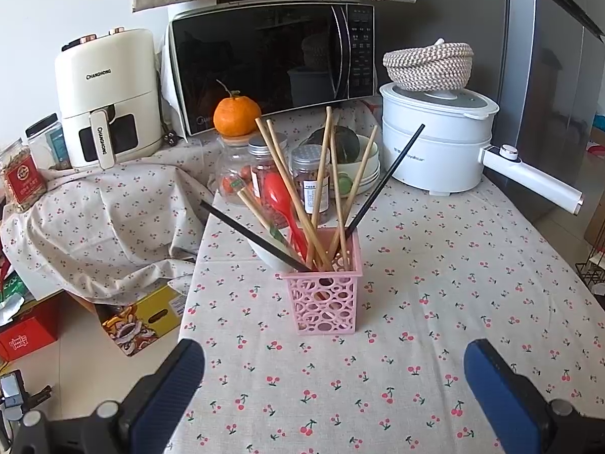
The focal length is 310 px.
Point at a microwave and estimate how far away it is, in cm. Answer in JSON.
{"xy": [291, 53], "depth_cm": 54.2}
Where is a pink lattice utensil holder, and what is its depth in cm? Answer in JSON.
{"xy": [322, 298], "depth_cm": 31.7}
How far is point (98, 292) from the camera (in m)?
0.550
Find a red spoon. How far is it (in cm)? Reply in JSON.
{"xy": [277, 195], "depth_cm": 32.3}
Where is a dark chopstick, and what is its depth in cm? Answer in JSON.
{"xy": [246, 232], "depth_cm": 22.3}
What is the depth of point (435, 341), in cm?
33.8
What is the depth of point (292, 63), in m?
0.557
